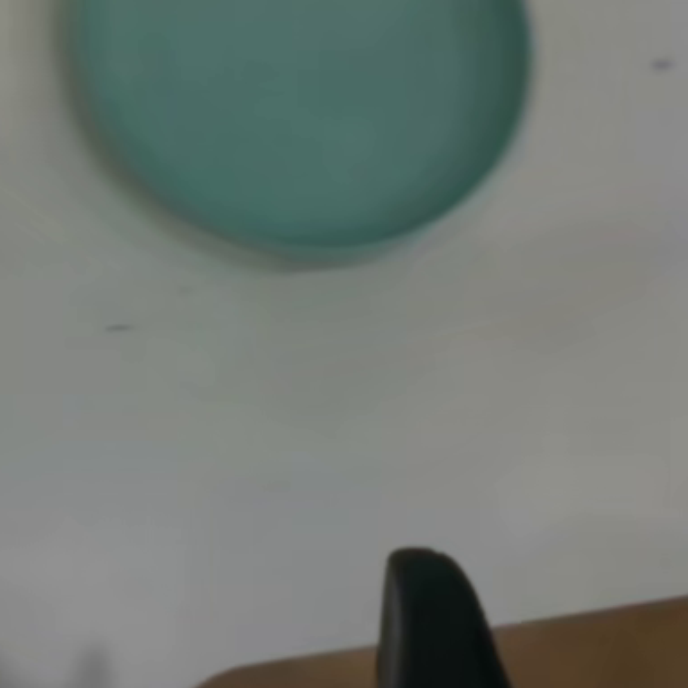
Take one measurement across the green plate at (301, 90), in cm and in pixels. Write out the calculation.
Real span ≈ 19.7 cm
Edges: (74, 98), (525, 98)
Span in pixels = 525 - 74 = 451 px
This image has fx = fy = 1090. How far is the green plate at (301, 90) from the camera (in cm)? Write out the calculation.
Depth = focal length * real span / span in pixels = 1090 * 19.7 / 451 = 47.6 cm
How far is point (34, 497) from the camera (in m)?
0.404
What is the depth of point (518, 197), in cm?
47.7
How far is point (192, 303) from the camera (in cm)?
43.5
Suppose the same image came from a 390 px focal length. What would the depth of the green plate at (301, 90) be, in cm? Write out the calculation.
Depth = focal length * real span / span in pixels = 390 * 19.7 / 451 = 17.0 cm
